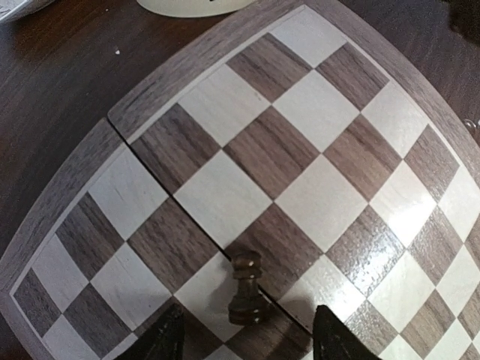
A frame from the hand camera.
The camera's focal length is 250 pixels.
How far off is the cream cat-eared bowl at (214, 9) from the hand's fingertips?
6.9 inches
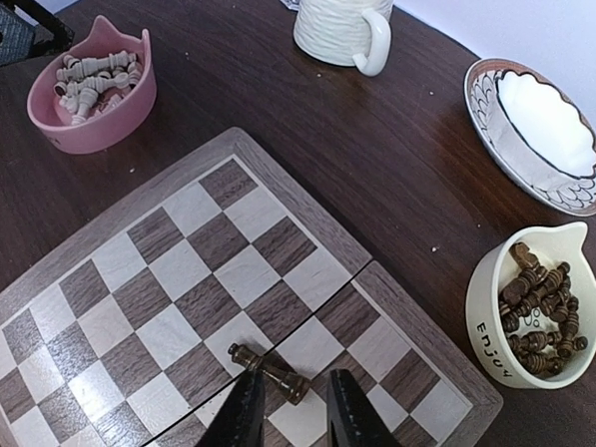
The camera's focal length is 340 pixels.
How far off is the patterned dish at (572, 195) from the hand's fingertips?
13.6 inches
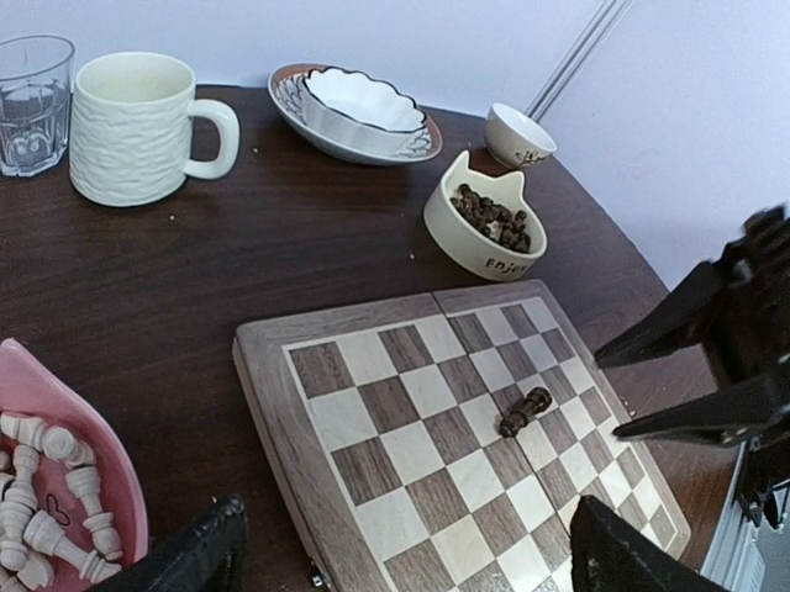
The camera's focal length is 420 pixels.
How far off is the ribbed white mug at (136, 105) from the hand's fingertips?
10.5 inches
